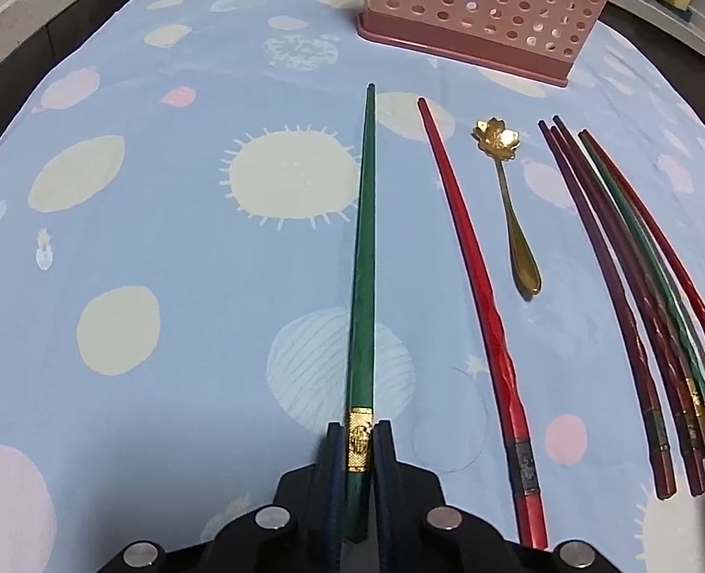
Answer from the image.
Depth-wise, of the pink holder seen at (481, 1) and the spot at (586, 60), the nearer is the pink holder seen at (481, 1).
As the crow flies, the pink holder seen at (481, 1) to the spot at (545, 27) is 5.8 centimeters.
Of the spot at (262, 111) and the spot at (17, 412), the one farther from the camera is the spot at (262, 111).
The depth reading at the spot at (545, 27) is 27.2 centimeters.
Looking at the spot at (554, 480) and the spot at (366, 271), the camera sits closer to the spot at (554, 480).
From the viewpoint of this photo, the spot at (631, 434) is 14.3 centimeters away.
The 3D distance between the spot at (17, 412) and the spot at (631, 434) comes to 23.4 centimeters.
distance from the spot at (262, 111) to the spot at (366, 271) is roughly 11.4 centimeters
